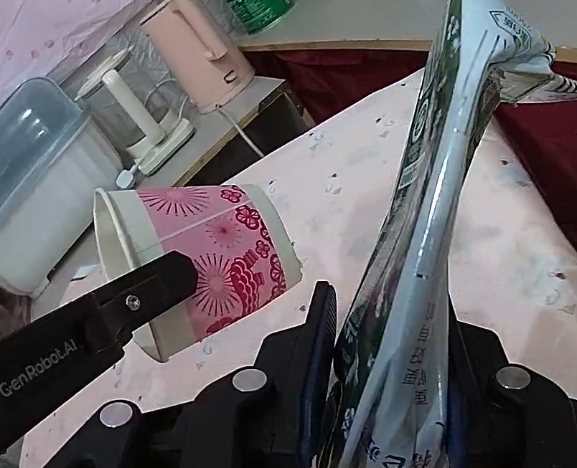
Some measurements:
So is the spot at [100, 325] further from the camera than 0.2 m, would you say? No
how far away is the plastic box from the camera in this shot The distance from the camera to the plastic box is 0.728 m.
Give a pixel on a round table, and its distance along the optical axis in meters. I can't find the round table in this picture.
What's the depth to the spot at [374, 209]? The range from the camera to the spot at [374, 209] is 0.360 m.
